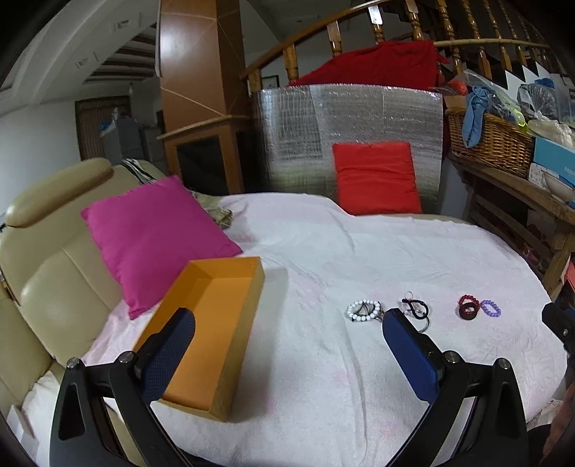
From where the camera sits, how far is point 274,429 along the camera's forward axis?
0.24m

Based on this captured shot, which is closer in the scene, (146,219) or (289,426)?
(289,426)

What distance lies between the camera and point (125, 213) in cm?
49.0

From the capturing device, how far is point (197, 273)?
1.855ft

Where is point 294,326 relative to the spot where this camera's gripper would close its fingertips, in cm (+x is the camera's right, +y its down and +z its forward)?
(1.5, 11.8, 27.8)

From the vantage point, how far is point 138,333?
415 mm

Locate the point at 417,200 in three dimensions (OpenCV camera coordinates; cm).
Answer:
(61.1, -22.0, 89.4)

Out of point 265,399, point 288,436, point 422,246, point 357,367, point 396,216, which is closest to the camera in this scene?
point 288,436

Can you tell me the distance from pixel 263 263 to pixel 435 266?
473 mm

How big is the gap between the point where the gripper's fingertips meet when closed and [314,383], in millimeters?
252

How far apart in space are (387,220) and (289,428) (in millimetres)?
738

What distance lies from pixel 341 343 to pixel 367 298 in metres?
0.13

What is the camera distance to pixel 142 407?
0.136 feet

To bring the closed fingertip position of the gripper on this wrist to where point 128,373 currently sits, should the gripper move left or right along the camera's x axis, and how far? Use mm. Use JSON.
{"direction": "left", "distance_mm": 56}

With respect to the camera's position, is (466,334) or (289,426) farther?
(466,334)

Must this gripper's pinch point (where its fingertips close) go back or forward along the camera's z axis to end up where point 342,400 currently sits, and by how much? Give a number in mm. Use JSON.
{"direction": "forward", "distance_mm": 138}

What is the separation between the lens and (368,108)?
892 mm

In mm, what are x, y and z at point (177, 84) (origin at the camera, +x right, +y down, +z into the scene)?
(-556, -828, 792)

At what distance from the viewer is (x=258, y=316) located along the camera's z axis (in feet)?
1.44

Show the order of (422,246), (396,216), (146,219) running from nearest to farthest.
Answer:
(146,219)
(422,246)
(396,216)

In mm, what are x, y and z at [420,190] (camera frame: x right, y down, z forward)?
(740, -312, 1039)

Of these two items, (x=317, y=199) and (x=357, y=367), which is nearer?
(x=357, y=367)

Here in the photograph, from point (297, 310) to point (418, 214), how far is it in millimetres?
750

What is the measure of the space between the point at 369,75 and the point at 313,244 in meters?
0.92

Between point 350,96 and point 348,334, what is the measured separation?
3.464ft

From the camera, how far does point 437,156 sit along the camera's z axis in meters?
0.90

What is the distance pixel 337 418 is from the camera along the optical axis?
0.24 m
